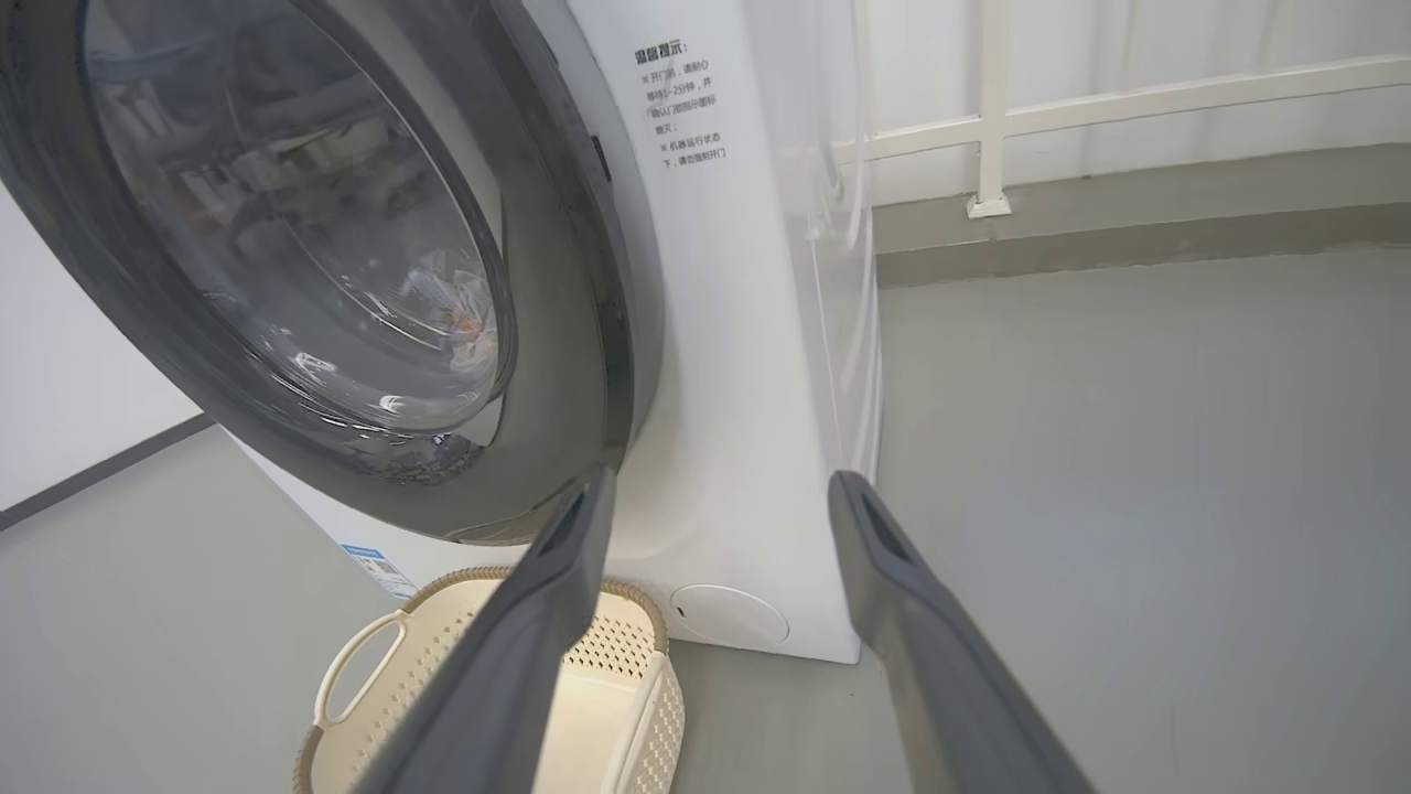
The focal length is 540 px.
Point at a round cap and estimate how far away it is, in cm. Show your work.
Position in the image: (728, 614)
Opposite edges: (671, 603), (788, 628)
Span in pixels = sqrt((788 - 671)^2 + (628 - 603)^2) = 120 px
True span ≈ 9.7 cm
Distance = focal length * true span / span in pixels = 540 * 9.7 / 120 = 43.6 cm
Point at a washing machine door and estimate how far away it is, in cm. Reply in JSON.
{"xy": [550, 332], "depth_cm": 25.2}
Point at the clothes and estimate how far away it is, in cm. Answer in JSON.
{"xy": [459, 308], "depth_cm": 40.3}
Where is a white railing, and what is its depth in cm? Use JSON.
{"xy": [991, 111], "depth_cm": 81.5}
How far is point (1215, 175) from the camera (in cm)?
83.3
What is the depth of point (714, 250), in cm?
24.7
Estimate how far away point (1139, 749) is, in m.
0.343
